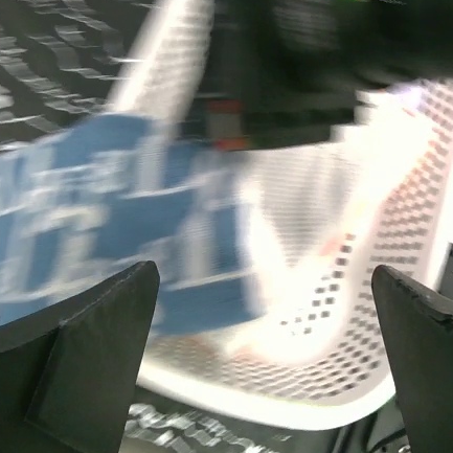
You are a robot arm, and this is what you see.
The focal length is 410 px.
the white basket located at (344, 383) horizontal side vs hand: Right.
the blue towel located at (51, 216) left-right relation to gripper: Left.
gripper advance to level with the blue towel located at (51, 216): 70 millimeters.
end effector approach distance the white basket located at (344, 383): 15 millimeters.
